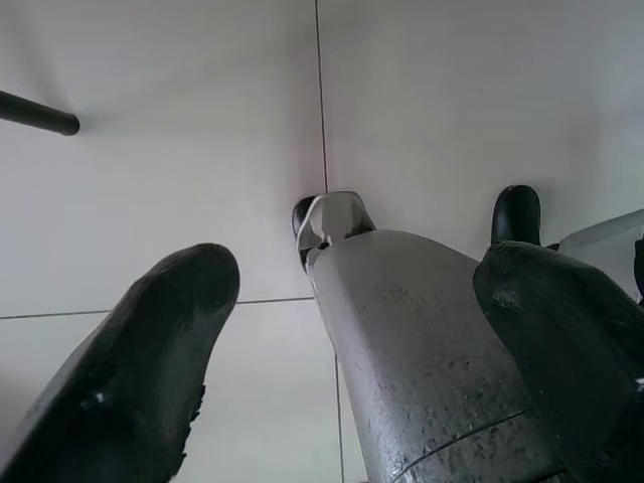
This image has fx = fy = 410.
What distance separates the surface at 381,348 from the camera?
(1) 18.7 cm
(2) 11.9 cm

(2)

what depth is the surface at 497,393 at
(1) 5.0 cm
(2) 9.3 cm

(2)

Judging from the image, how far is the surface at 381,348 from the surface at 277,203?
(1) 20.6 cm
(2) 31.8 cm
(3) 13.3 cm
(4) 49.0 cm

(4)

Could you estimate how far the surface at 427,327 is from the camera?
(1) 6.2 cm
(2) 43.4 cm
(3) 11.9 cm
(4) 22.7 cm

(3)

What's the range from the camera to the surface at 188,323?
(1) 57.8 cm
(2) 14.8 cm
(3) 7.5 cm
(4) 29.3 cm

(3)

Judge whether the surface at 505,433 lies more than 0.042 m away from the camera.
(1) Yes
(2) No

(1)

